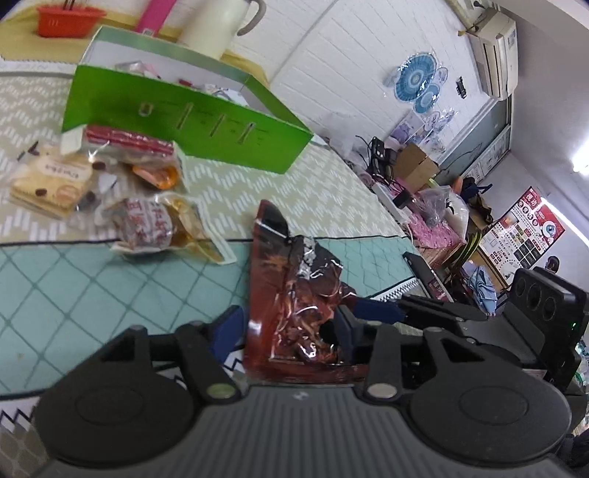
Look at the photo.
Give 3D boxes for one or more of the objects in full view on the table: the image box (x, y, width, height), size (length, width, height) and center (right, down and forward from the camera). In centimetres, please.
1. clear plastic snack package: [101, 192, 135, 72], [9.3, 3.5, 3.1], [-7.7, -0.6, 16.5] cm

